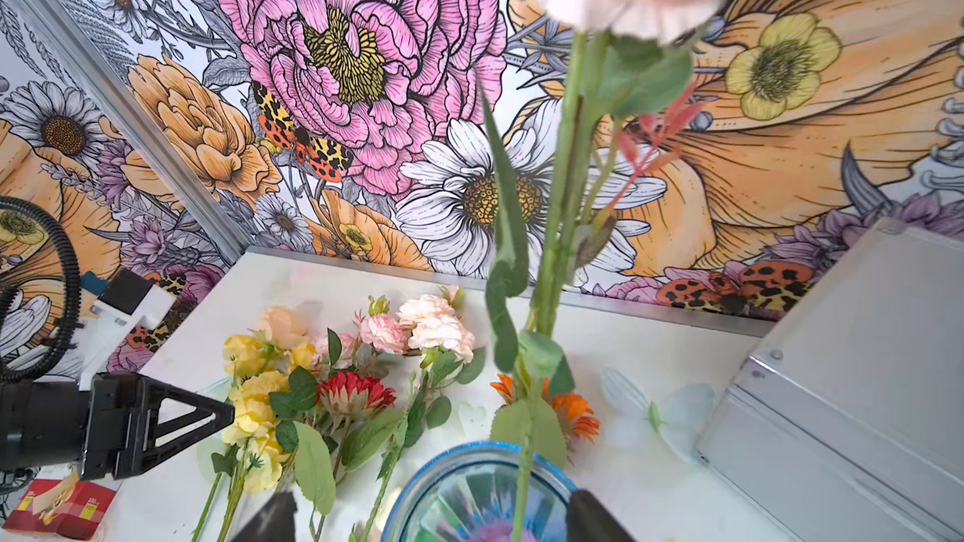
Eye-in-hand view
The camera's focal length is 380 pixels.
(1) In which direction and by how much should the end effector translate sideways to align with the metal box at <866, 376>, in mm? Number only. Count right as positive.
Solution: +244
(2) What is the remaining forward travel for the fingers to reach the metal box at <866, 376>, in mm? Number only.
Solution: 110
